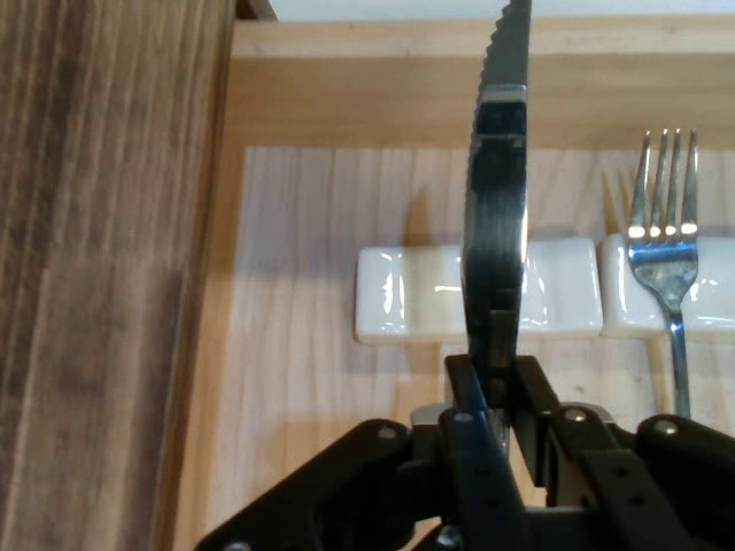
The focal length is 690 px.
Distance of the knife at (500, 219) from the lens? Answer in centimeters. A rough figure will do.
~16 cm

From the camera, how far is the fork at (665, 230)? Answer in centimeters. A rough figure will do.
~29 cm

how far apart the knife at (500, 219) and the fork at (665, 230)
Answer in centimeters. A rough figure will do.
~16 cm

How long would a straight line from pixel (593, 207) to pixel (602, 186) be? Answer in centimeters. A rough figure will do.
~1 cm

